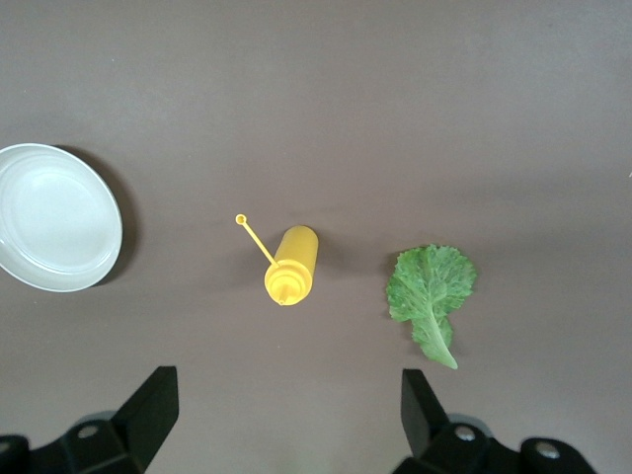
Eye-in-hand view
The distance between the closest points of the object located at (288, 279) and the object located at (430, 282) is 10.4 cm.
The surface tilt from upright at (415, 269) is 64 degrees.
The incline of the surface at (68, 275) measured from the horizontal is 25 degrees.
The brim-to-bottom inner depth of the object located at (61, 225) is 1.7 cm.
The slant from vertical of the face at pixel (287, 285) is 71 degrees.
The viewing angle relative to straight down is 16 degrees.
